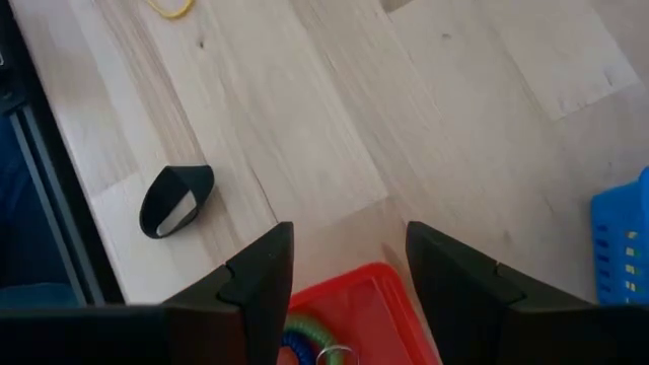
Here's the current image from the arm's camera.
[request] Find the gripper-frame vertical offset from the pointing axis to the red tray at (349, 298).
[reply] The gripper should go 7 cm down.
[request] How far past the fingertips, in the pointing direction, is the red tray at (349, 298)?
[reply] 6 cm from the fingertips.
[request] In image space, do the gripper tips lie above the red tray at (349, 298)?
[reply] Yes.
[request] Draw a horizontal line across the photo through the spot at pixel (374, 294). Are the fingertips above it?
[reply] Yes.
